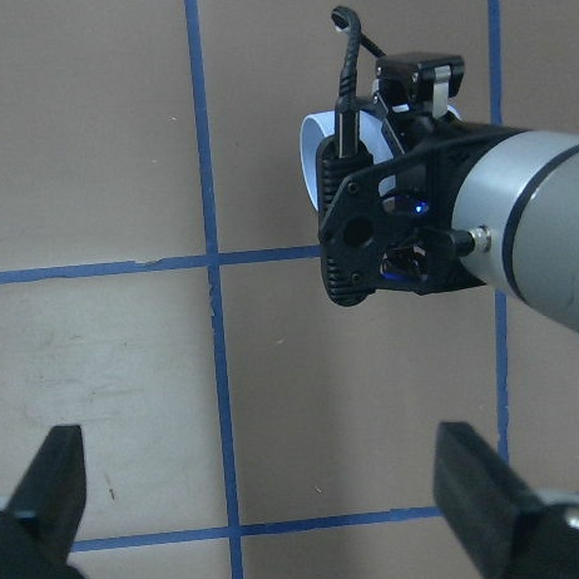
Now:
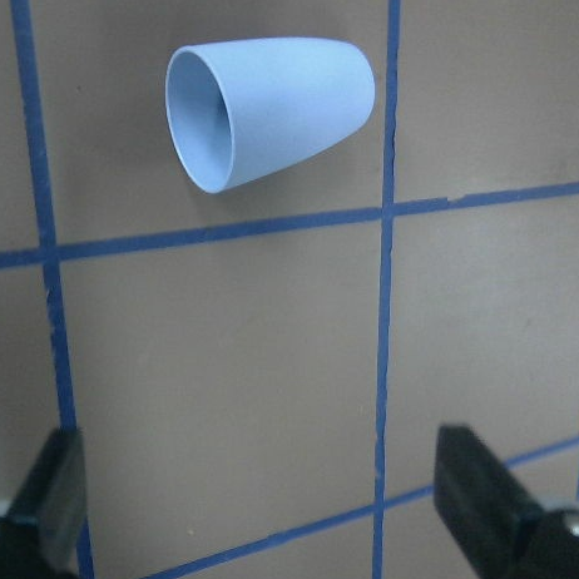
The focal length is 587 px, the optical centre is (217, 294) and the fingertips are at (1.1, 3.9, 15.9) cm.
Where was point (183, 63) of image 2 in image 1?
[308, 126]
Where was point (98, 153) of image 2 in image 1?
[250, 189]
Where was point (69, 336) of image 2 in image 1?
[225, 320]
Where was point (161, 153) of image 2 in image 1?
[296, 190]
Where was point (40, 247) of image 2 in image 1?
[207, 254]
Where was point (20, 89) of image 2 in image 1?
[197, 146]
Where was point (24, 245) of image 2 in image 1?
[196, 252]
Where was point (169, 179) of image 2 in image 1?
[302, 209]
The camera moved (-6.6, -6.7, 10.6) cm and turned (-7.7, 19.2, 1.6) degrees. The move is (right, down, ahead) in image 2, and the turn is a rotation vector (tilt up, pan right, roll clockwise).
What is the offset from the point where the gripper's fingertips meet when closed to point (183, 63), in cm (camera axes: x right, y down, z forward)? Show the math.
Same point in image 1: (308, 126)
Lens distortion: small
Without the rotation = (308, 126) rotated by (7.7, -19.2, -1.6) degrees = (102, 35)
Shift in x = 102 - 183 = -81 px
Pixels from centre = 102 - 217 = -115 px
Depth = (focal length × move right - pixels from centre × move ahead) / shift = (587 × (-6.6) - (-115) × 10.6) / (-81) = (-3874.2 - (-1219)) / (-81) = -2655.2 / (-81) = 32.8 cm
Right of the camera = (x - centre x) × depth / focal length = (183 - 217) × 32.8 / 587 = -1.9 cm
Down from the camera = (y - centre y) × depth / focal length = (63 - 294) × 32.8 / 587 = -12.9 cm
Offset = (right, down, depth) - fingertips = (-1.9, -12.9, 32.8) - (1.1, 3.9, 15.9) = (-3.0, -16.8, 16.9) cm
Between the fingers? no
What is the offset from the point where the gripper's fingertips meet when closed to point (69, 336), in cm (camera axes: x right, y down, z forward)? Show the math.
Same point in image 1: (225, 320)
Lens distortion: small
Without the rotation = (225, 320) rotated by (7.7, -19.2, -1.6) degrees = (21, 242)
Shift in y = 242 - 336 = -94 px
Pixels from centre = 242 - 294 = -52 px
Depth = (focal length × move down - pixels from centre × move ahead) / shift = (587 × (-6.7) - (-52) × 10.6) / (-94) = (-3932.9 - (-551.2)) / (-94) = -3381.7 / (-94) = 36.0 cm
Right of the camera = (x - centre x) × depth / focal length = (69 - 217) × 36.0 / 587 = -9.1 cm
Down from the camera = (y - centre y) × depth / focal length = (336 - 294) × 36.0 / 587 = 2.6 cm
Offset = (right, down, depth) - fingertips = (-9.1, 2.6, 36.0) - (1.1, 3.9, 15.9) = (-10.2, -1.3, 20.1) cm
Between the fingers? no
